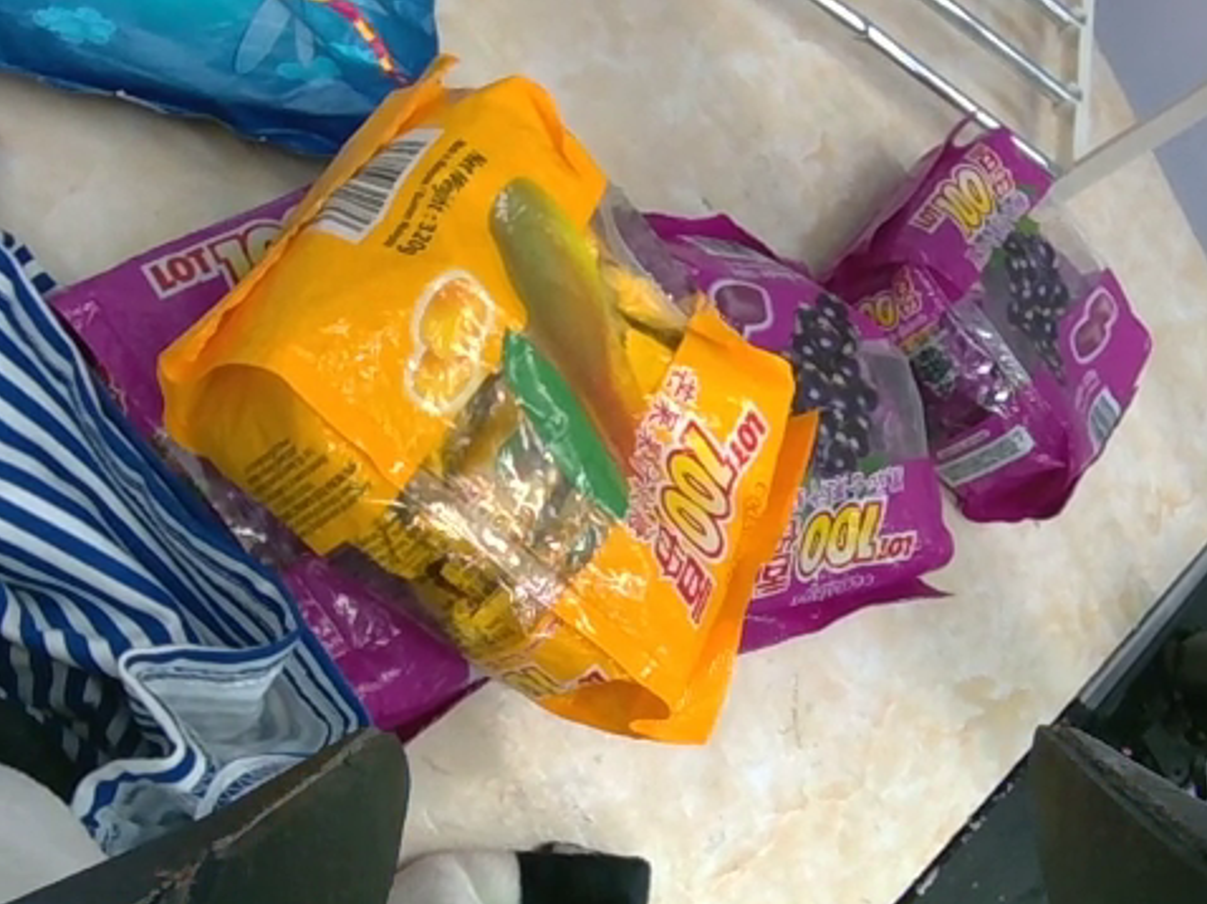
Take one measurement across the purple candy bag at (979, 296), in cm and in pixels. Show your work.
Real span ≈ 15.2 cm
Edges: (912, 183), (1084, 471)
Span in the image = √((1084 - 912)² + (471 - 183)²) = 335 px
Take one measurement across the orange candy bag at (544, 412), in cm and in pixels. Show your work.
Real span ≈ 16.3 cm
Edges: (294, 215), (754, 578)
Span in the image = √((754 - 294)² + (578 - 215)²) = 586 px
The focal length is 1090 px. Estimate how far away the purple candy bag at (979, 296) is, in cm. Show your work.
Depth = focal length · real span / span in the image = 1090 · 15.2 / 335 = 49.5 cm
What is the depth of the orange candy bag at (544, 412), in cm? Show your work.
Depth = focal length · real span / span in the image = 1090 · 16.3 / 586 = 30.3 cm
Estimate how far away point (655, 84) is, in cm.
48.8
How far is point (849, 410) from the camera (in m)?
0.420
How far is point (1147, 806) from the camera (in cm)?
11.0
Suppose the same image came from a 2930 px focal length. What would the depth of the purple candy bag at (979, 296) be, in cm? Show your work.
Depth = focal length · real span / span in the image = 2930 · 15.2 / 335 = 132.9 cm
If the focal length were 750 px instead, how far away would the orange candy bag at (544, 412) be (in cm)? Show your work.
Depth = focal length · real span / span in the image = 750 · 16.3 / 586 = 20.9 cm
